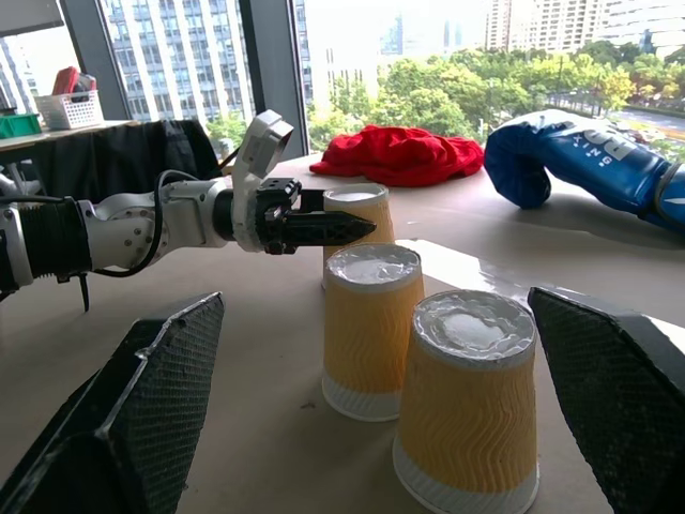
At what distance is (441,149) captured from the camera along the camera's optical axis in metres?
0.647

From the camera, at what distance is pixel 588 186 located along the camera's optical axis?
0.455m

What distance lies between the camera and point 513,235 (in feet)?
1.485

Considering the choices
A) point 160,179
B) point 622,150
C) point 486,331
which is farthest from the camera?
point 622,150

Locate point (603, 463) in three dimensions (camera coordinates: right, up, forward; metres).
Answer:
(0.047, -0.036, 0.075)

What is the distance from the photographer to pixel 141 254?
1.177 feet

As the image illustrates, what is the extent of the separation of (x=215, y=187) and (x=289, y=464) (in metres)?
0.238

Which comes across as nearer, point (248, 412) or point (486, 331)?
point (486, 331)

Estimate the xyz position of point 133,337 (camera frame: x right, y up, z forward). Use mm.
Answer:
(-35, -14, 74)

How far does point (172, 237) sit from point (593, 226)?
425mm

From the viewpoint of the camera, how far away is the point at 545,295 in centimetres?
9.5

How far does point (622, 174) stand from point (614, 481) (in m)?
0.449

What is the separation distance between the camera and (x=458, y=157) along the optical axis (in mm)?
658

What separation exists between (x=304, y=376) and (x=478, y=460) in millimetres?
134

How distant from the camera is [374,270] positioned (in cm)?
24.0

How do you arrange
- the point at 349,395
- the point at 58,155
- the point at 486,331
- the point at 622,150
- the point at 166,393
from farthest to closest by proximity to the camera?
the point at 58,155, the point at 622,150, the point at 349,395, the point at 486,331, the point at 166,393

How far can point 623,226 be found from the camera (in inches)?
17.78

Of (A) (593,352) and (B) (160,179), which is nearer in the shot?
(A) (593,352)

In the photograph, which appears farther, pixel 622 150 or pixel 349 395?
pixel 622 150

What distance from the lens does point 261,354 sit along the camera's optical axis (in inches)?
12.21

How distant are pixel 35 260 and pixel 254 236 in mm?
163

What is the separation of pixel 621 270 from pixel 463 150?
0.370 metres

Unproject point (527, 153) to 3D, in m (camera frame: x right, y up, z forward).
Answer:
(0.218, 0.119, 0.489)
